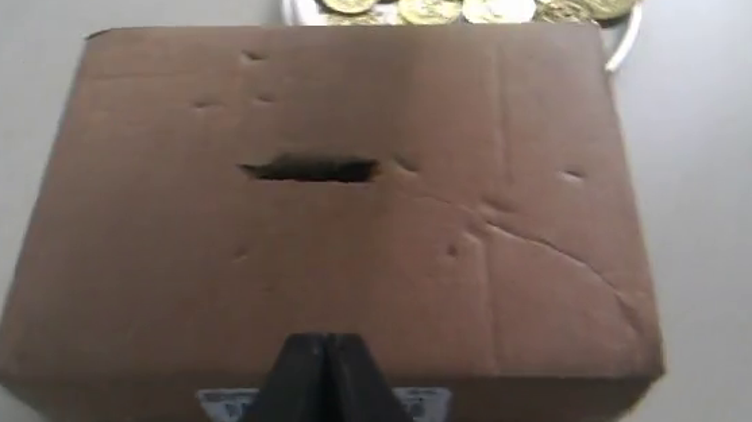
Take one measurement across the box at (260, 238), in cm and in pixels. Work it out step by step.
True size ≈ 19.2 cm
Opposite edges: (24, 242), (640, 234)
Size in the image = sqrt((640 - 24)^2 + (242 - 234)^2) = 616 px
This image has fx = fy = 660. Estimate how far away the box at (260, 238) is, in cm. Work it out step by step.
Depth = focal length * true size / size in the image = 660 * 19.2 / 616 = 20.6 cm
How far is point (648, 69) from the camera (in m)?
0.371
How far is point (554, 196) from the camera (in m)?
0.213
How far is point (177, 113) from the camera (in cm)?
23.5
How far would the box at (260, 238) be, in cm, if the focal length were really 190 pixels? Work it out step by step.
Depth = focal length * true size / size in the image = 190 * 19.2 / 616 = 5.9 cm
